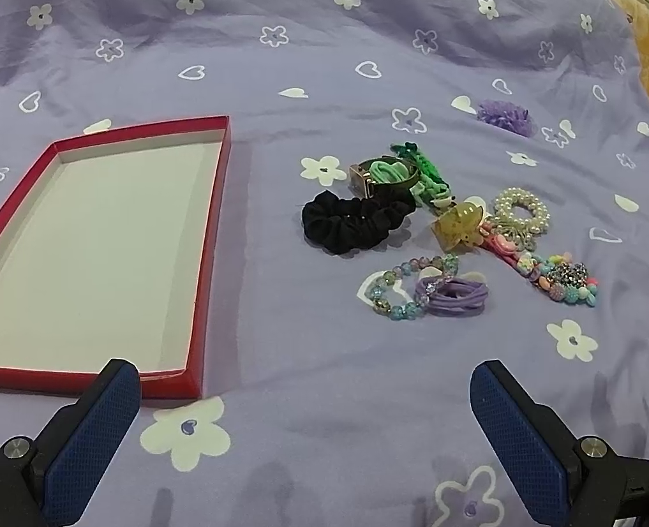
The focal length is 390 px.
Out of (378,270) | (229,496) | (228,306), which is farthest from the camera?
(378,270)

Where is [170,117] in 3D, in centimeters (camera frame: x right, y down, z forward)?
(-17.7, -16.8, 40.8)

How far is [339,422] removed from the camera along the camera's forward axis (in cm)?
17.7

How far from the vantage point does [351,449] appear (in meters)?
0.168

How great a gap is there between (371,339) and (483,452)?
9.3 centimetres

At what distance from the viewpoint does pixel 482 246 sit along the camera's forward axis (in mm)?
305

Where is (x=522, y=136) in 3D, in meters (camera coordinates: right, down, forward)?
(0.252, -0.157, 0.433)

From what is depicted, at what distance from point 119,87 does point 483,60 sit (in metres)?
0.573

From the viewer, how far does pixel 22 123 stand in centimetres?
37.9

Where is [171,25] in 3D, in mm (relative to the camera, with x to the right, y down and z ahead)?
(-221, -349, 468)

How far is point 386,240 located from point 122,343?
0.201 m

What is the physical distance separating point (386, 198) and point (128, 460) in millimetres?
255

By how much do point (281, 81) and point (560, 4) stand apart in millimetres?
582

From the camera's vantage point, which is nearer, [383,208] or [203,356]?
[203,356]

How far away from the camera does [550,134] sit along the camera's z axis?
1.578 feet

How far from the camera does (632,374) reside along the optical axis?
0.680 feet

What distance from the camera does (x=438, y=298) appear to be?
0.810 feet

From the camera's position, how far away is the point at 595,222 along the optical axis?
34.2 centimetres

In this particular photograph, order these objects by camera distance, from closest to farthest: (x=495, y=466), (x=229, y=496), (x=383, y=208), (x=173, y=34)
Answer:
(x=229, y=496) → (x=495, y=466) → (x=383, y=208) → (x=173, y=34)

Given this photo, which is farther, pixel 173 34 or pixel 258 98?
pixel 173 34

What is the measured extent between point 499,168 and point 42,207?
0.470 m

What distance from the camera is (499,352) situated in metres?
0.220

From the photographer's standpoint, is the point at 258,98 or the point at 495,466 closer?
the point at 495,466
